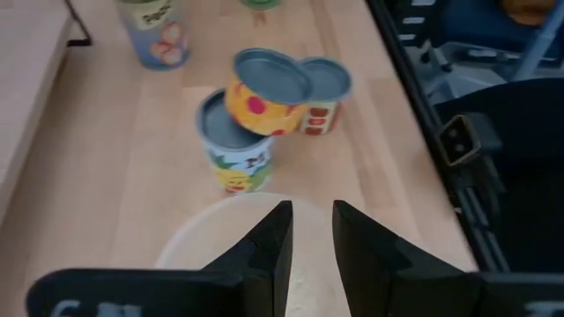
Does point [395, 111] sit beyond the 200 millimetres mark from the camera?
Yes
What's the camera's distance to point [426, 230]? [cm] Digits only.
28.1
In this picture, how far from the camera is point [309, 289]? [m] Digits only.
0.236
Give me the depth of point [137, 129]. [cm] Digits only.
30.8
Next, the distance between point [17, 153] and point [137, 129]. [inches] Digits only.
4.0
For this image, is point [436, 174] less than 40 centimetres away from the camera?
Yes
